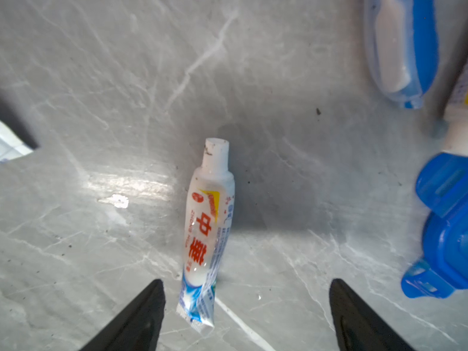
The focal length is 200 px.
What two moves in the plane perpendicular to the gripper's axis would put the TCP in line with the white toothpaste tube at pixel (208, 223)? 0.8in left, 0.9in up
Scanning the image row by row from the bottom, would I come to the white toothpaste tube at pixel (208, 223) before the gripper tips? no
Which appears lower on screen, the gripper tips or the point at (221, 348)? the point at (221, 348)
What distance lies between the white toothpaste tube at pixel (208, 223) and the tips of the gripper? roughly 1.4in
